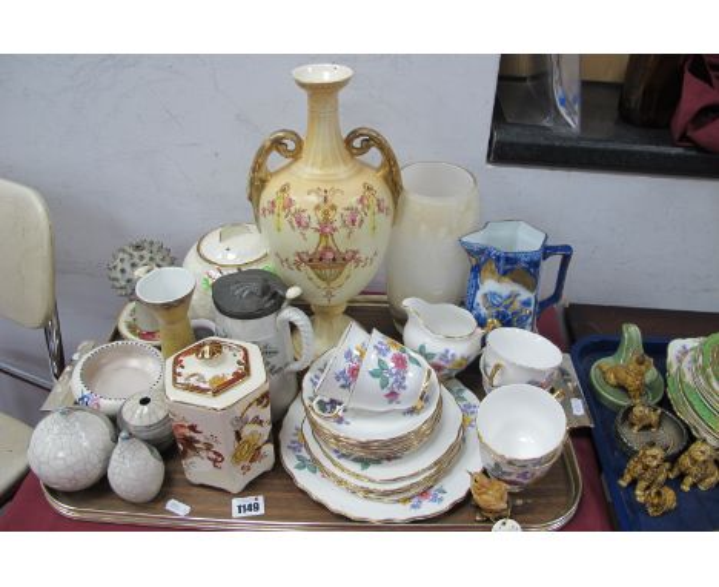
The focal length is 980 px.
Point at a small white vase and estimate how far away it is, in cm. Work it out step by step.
Location: (430, 235)
Edge pixels: (400, 329), (446, 163)
Apparent span = √((446 − 400)² + (329 − 163)²) = 172 px
True span ≈ 22.8 cm
Depth = focal length × true span / apparent span = 980 × 22.8 / 172 = 129.9 cm
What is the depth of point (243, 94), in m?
1.423
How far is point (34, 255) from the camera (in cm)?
136.6
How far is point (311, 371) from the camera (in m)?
1.194
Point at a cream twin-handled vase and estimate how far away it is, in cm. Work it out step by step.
Location: (324, 203)
Edge pixels: (321, 65), (328, 348)
Apparent span = √((328 − 321)² + (348 − 65)²) = 283 px
True span ≈ 34.2 cm
Depth = focal length × true span / apparent span = 980 × 34.2 / 283 = 118.4 cm
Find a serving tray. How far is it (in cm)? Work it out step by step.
Location: (297, 504)
Edge pixels: (53, 504), (578, 472)
Apparent span = √((578 − 53)² + (504 − 472)²) = 526 px
True span ≈ 60.8 cm
Depth = focal length × true span / apparent span = 980 × 60.8 / 526 = 113.3 cm
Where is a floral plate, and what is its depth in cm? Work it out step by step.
Location: (380, 509)
Edge pixels: (288, 472), (480, 469)
Apparent span = √((480 − 288)² + (472 − 469)²) = 192 px
True span ≈ 22.2 cm
Depth = focal length × true span / apparent span = 980 × 22.2 / 192 = 113.3 cm
